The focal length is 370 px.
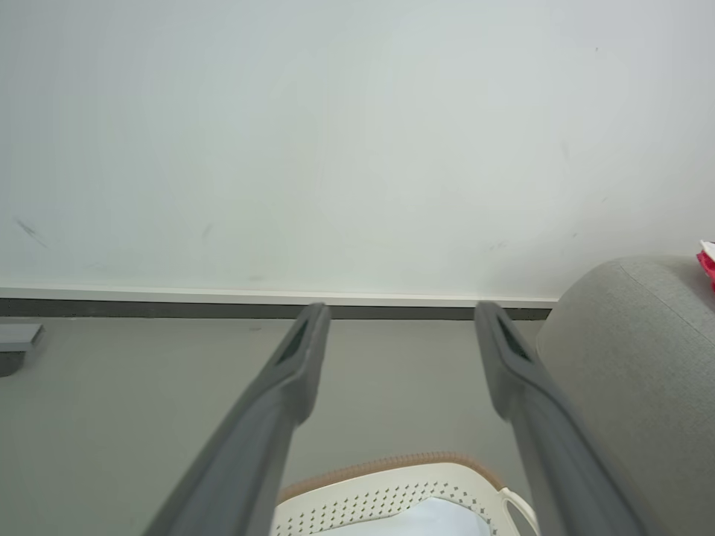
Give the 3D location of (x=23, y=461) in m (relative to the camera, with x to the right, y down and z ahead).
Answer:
(-0.450, 0.262, 0.496)

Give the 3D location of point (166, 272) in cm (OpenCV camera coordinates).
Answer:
(-35.1, 0.8, 70.3)

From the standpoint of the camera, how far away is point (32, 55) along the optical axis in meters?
0.498

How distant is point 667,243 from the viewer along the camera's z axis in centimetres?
84.8

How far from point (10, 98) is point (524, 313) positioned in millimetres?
1039

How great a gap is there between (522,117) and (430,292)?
39.9 centimetres

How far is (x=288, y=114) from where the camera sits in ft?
1.900

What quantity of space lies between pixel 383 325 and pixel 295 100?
0.488 m

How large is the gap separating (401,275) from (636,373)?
1.508 feet

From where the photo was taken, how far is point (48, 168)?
0.578 meters

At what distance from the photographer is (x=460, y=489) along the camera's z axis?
1.407 feet

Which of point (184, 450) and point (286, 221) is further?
point (286, 221)

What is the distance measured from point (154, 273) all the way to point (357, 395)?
436 millimetres

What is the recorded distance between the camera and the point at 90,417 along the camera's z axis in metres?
0.564

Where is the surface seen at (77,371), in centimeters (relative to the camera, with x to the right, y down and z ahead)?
(-46.4, 17.2, 62.7)

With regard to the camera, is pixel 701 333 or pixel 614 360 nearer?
pixel 701 333

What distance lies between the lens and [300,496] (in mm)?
368

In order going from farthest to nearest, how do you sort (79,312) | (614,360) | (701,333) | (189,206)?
(79,312)
(189,206)
(614,360)
(701,333)

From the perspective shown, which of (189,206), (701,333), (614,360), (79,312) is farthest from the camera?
(79,312)

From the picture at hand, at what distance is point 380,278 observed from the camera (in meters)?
0.782

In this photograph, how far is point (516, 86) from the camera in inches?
23.46

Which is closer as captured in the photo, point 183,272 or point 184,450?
point 184,450

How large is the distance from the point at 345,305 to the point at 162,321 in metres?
0.362
